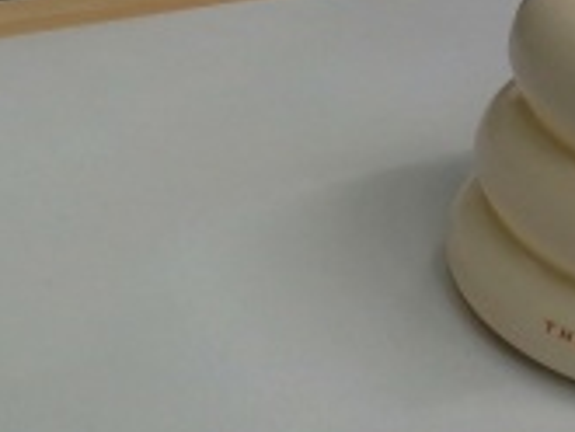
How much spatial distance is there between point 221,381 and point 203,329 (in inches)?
0.83

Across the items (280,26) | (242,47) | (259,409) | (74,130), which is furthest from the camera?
(280,26)

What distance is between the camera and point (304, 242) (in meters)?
0.268

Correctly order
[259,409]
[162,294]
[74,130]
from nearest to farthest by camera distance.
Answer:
[259,409], [162,294], [74,130]

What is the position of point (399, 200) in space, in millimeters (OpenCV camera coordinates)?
(41, -5, 296)

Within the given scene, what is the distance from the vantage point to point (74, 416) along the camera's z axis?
195 mm

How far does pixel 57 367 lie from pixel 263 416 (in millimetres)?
60

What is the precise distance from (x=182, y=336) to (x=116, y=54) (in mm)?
190

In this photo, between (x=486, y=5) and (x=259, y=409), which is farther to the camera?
(x=486, y=5)

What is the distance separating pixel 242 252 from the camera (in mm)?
259

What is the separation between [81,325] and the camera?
222 mm

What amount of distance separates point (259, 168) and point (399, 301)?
0.271 feet

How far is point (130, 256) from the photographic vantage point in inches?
9.87

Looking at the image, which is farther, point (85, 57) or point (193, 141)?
point (85, 57)

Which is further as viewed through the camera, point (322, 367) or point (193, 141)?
point (193, 141)

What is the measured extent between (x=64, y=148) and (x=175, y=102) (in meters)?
0.059

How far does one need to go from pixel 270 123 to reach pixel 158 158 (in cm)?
5.6

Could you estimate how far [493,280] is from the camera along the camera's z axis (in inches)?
9.01

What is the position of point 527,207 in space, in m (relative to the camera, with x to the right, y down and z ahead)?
(0.062, -0.002, 0.211)

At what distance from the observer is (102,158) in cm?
29.4

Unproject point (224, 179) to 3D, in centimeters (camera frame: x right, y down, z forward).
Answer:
(-2.5, -1.4, 29.2)

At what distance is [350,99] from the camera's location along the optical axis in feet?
1.164

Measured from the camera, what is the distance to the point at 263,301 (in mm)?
242
